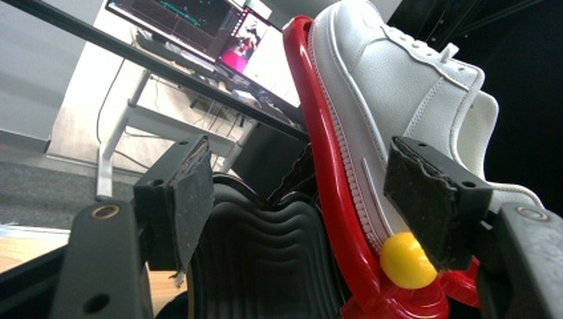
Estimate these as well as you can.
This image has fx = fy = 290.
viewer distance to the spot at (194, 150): 9 centimetres
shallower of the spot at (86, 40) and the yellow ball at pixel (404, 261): The yellow ball at pixel (404, 261)
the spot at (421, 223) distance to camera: 9 centimetres
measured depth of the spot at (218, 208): 36 centimetres
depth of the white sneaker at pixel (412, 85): 20 centimetres
